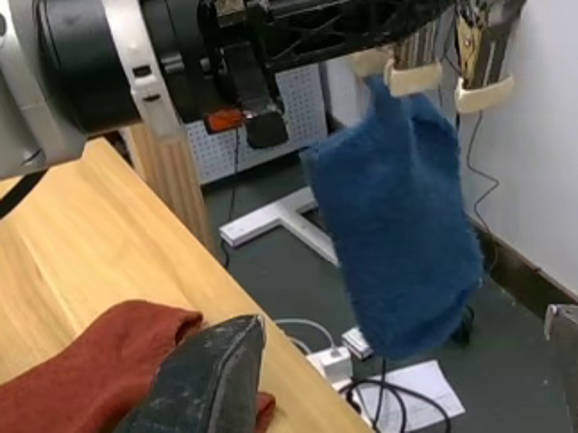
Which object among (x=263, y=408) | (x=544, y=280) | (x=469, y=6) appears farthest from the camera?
(x=544, y=280)

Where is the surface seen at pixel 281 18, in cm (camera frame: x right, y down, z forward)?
(-0.2, -5.9, 21.3)

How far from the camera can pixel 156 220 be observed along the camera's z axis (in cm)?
52.7

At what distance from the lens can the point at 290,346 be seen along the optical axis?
400 millimetres

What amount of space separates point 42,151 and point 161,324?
198 millimetres

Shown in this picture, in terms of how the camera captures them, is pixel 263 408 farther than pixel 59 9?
Yes

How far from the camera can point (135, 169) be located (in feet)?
1.97

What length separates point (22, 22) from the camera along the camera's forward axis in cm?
21.9

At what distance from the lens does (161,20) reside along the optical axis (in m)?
0.22

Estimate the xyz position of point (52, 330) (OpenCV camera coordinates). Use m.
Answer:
(-0.145, 0.070, 0.441)

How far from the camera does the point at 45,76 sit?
0.733 ft

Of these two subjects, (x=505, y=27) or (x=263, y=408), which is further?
(x=263, y=408)

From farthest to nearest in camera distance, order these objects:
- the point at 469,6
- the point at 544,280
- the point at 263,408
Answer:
the point at 544,280
the point at 263,408
the point at 469,6

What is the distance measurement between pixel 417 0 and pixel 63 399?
0.28 metres

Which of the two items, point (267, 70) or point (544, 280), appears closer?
point (267, 70)

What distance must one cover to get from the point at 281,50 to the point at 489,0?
0.07 m

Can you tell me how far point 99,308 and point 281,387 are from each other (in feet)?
0.47

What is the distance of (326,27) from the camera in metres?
0.22

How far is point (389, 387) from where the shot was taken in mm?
1142

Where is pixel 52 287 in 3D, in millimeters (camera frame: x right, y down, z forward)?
(-156, 47, 477)

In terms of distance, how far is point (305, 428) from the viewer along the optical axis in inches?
13.77

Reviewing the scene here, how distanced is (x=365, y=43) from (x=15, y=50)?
4.10 inches

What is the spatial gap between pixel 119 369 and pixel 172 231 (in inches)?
5.65
